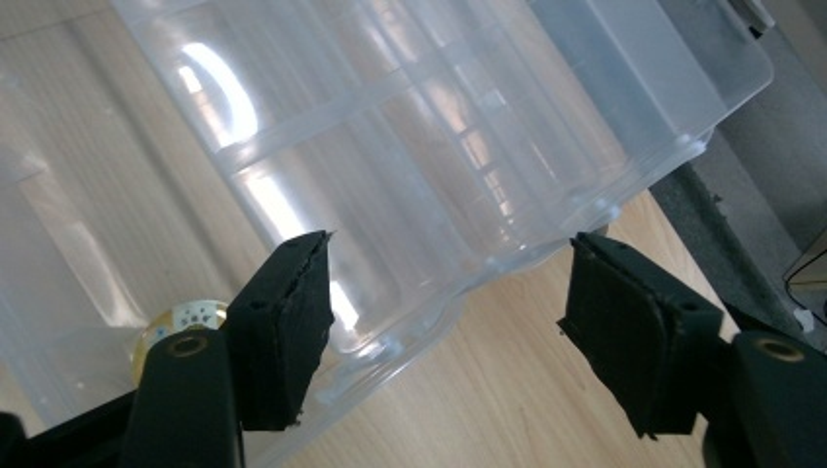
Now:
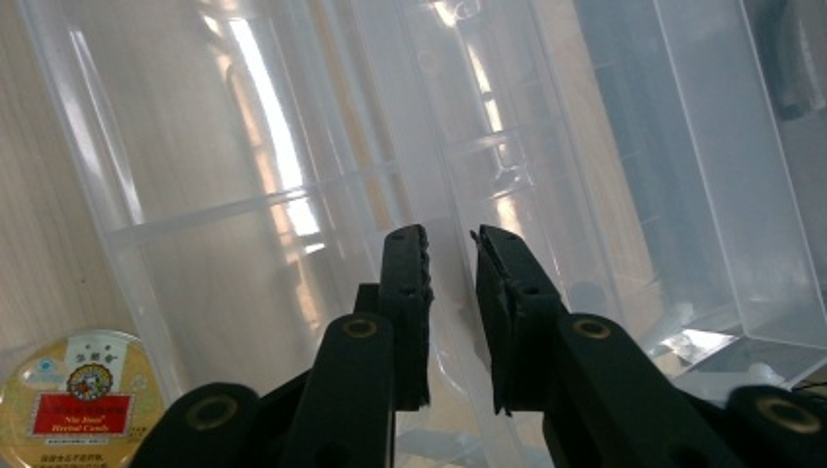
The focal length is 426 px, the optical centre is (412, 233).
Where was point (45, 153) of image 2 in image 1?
[121, 177]
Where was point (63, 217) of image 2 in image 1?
[144, 223]
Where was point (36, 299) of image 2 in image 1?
[138, 290]
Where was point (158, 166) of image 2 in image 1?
[206, 171]
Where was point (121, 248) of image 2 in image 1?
[192, 239]
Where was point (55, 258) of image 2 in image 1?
[145, 256]
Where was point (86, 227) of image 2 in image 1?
[163, 227]
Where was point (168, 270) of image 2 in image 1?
[232, 249]
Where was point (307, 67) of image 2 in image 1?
[302, 71]
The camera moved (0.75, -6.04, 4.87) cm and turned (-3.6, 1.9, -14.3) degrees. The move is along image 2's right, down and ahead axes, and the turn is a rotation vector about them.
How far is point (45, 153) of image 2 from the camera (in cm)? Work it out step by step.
Same point in image 1: (121, 177)
Lens distortion: small
Without the rotation = (121, 177) rotated by (3.6, -1.9, 14.3) degrees = (122, 73)
Disparity in y = 73 - 153 = -80 px
Pixels from centre = 73 - 233 = -160 px
Depth = (focal length × move down - pixels from centre × move ahead) / disparity = (426 × (-6.04) - (-160) × 4.87) / (-80) = (-2573.04 - (-779.2)) / (-80) = -1793.84 / (-80) = 22.4 cm
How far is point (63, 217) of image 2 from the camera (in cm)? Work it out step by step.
Same point in image 1: (144, 223)
Lens distortion: small
Without the rotation = (144, 223) rotated by (3.6, -1.9, 14.3) degrees = (136, 126)
Disparity in y = 126 - 217 = -91 px
Pixels from centre = 126 - 233 = -107 px
Depth = (focal length × move down - pixels from centre × move ahead) / disparity = (426 × (-6.04) - (-107) × 4.87) / (-91) = (-2573.04 - (-521.09)) / (-91) = -2051.95 / (-91) = 22.5 cm
